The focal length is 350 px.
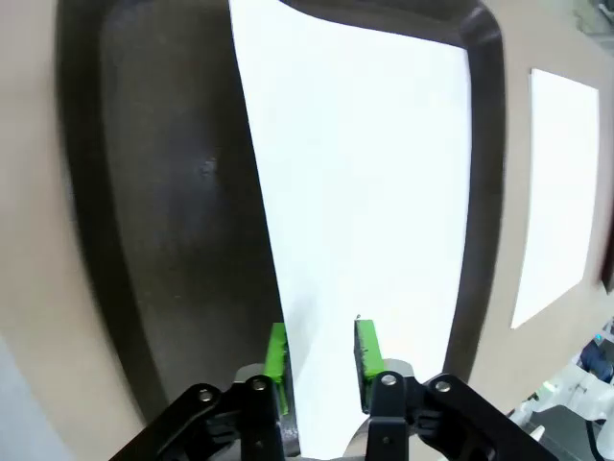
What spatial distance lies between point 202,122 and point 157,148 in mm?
27

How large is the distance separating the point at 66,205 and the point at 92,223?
19 mm

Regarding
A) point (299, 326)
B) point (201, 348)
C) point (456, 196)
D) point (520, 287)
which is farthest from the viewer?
point (520, 287)

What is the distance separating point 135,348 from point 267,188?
12.8 cm

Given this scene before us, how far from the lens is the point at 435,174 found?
0.793ft

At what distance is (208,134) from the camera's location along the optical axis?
0.17 metres

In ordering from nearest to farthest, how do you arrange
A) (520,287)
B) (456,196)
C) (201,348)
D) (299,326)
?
(201,348) → (299,326) → (456,196) → (520,287)

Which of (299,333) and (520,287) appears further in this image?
(520,287)

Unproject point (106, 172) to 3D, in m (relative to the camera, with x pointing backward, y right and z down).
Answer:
(-0.159, -0.104, -0.033)

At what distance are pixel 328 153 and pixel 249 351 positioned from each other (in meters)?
0.14

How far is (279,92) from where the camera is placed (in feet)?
0.59

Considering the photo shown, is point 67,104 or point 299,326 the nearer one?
point 67,104

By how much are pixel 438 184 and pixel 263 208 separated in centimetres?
13.4

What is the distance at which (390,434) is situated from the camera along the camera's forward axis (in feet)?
0.27

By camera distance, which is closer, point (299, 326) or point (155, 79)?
point (155, 79)

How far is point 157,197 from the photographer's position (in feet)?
0.56

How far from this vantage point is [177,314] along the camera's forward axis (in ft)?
0.63

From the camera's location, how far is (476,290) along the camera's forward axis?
0.928 ft

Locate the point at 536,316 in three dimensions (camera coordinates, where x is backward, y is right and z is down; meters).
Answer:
(-0.393, 0.315, 0.110)

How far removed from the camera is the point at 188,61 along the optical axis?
6.20 inches

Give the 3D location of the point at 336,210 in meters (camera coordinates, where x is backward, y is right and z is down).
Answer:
(-0.217, 0.019, -0.016)

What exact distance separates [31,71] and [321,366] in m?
0.27

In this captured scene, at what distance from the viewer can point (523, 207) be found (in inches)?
12.17
